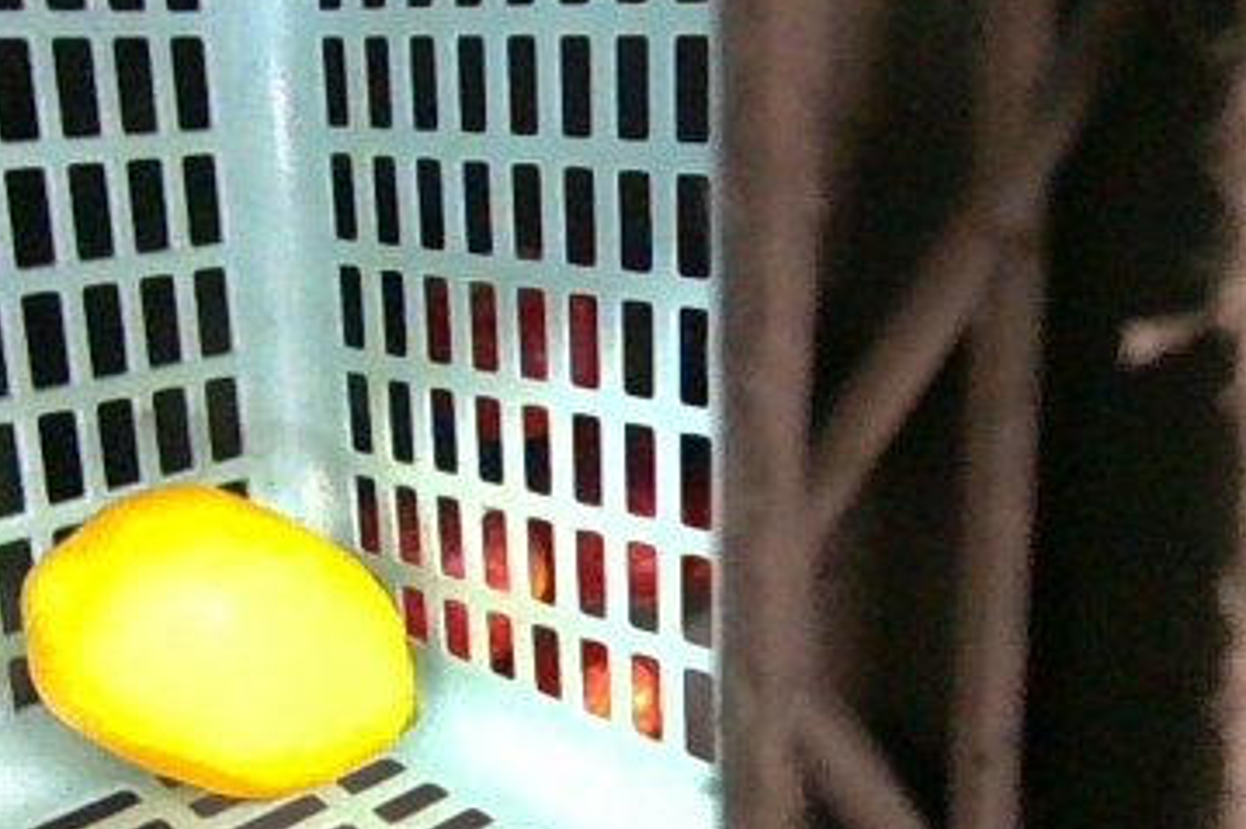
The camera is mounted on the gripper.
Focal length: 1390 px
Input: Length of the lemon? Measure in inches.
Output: 3.3
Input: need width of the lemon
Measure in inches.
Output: 2.4
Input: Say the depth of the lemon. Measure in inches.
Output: 11.4
